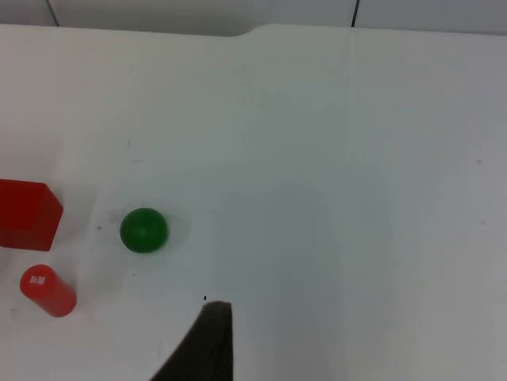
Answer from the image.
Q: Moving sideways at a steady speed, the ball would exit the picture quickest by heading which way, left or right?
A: left
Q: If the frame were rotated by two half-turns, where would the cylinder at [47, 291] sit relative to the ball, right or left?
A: left
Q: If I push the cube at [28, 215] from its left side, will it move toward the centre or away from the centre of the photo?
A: toward the centre
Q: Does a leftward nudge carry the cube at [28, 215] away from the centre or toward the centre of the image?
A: away from the centre
